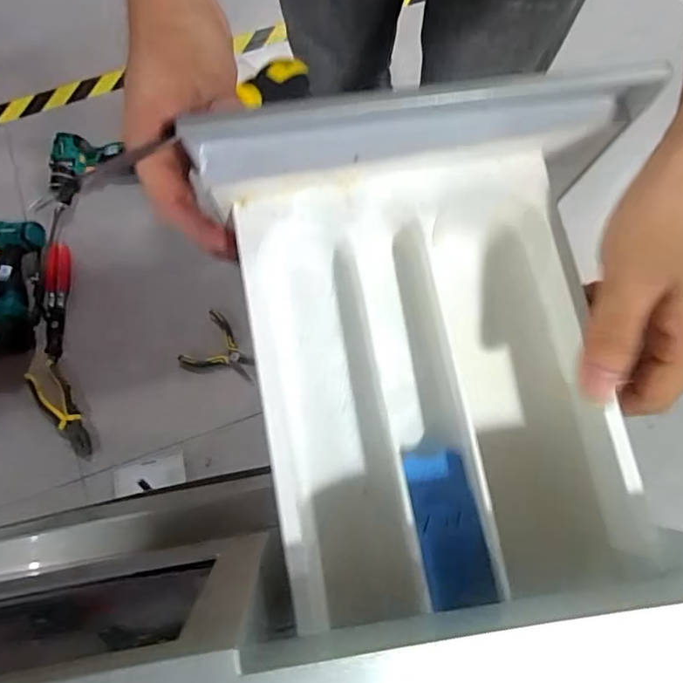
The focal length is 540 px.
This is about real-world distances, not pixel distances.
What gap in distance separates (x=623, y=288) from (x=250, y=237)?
0.165 meters

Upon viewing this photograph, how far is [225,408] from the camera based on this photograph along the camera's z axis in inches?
39.56

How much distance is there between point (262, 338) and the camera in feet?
0.819

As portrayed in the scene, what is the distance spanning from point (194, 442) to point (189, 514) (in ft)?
2.141

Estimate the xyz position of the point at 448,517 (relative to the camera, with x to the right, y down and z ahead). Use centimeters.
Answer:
(4.9, 8.0, 25.4)

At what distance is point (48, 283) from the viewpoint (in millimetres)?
1084

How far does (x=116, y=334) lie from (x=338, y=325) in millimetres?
906

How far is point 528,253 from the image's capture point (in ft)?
0.917

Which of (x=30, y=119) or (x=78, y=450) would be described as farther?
(x=30, y=119)

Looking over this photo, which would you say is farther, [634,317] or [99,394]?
[99,394]

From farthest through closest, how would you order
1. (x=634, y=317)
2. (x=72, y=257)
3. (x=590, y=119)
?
1. (x=72, y=257)
2. (x=590, y=119)
3. (x=634, y=317)

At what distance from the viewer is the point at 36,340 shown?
3.468 feet

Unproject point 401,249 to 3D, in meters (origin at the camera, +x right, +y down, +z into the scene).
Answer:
(0.033, -0.050, 0.288)

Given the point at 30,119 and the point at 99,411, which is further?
the point at 30,119

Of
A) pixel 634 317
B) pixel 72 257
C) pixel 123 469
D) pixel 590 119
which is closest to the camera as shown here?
pixel 634 317

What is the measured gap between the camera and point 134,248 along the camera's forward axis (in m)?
1.113

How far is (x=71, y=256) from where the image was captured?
3.610ft

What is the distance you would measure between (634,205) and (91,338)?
3.427 ft

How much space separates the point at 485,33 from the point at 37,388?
956mm

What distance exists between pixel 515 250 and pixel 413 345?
7.7 cm

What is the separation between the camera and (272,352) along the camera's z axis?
0.829ft

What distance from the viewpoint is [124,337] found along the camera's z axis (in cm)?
107.1

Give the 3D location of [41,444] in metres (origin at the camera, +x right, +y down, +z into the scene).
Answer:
(-0.550, 0.186, 1.023)
